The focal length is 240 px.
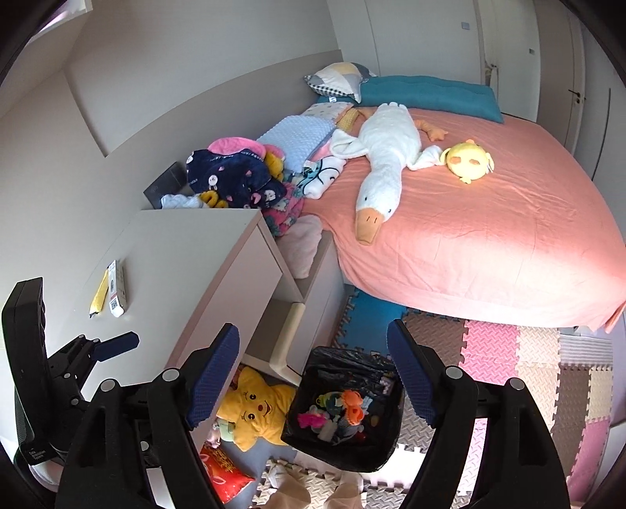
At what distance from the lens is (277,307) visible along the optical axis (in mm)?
669

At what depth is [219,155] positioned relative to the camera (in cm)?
66.8

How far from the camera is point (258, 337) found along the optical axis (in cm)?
62.1

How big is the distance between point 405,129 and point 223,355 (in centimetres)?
105.2

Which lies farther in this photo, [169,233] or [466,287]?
[466,287]

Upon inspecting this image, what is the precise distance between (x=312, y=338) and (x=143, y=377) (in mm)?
567

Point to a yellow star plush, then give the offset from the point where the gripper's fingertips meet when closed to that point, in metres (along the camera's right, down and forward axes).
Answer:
[254,411], offset (-0.222, 0.525, 0.637)

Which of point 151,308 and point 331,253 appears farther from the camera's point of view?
point 331,253

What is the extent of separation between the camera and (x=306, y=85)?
1.39m

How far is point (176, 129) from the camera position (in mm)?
655

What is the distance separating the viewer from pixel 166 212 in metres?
0.53

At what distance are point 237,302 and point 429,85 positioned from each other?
6.090 ft

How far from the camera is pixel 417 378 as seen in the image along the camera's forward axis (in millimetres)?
78

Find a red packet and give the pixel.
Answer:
[223, 470]

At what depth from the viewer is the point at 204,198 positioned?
61.3cm

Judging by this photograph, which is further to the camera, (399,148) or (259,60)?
(259,60)

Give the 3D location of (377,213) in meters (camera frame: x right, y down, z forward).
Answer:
(0.191, -0.149, 0.686)

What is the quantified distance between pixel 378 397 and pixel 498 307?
587 mm

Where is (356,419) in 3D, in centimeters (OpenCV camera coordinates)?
(15.4, 55.9, 71.8)
